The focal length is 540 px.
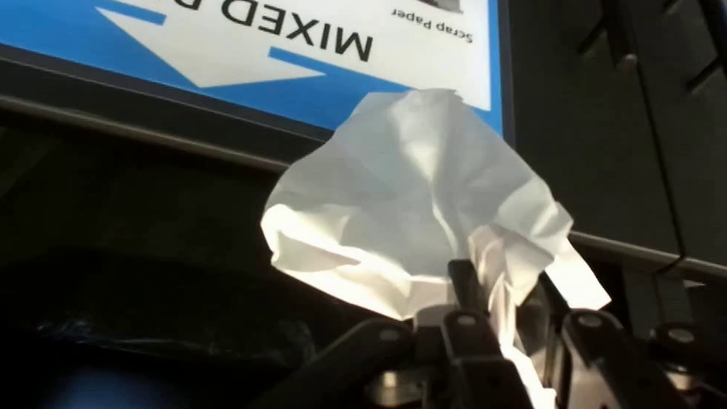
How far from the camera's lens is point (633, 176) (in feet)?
0.911

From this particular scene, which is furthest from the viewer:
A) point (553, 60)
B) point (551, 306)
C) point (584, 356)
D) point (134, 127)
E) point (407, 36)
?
point (553, 60)

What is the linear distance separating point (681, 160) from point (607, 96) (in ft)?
0.180

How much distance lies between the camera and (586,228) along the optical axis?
252mm

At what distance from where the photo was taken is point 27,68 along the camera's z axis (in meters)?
0.215

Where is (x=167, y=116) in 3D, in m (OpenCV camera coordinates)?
(-0.077, -0.035, 0.222)

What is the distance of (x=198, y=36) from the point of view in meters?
0.244

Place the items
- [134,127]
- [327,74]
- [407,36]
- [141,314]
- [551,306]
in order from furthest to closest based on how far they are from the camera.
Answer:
[141,314]
[407,36]
[327,74]
[134,127]
[551,306]

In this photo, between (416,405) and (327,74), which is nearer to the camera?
(416,405)

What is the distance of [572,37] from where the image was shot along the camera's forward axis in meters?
0.324

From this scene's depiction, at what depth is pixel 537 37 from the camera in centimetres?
31.3

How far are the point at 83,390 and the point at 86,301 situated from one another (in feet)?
0.476

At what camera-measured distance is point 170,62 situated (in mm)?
233

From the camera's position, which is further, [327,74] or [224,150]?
[327,74]

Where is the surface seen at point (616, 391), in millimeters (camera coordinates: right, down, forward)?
(45, 33, 92)

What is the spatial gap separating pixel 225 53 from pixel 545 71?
0.172 m

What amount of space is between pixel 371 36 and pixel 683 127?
0.631ft

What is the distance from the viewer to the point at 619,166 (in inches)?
10.97

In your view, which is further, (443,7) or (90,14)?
(443,7)

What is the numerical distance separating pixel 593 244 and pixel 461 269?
0.126 meters

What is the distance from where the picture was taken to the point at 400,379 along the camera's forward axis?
0.115 meters

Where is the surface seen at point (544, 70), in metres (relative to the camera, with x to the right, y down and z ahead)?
(0.102, -0.075, 0.301)

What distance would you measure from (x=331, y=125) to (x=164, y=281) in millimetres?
414
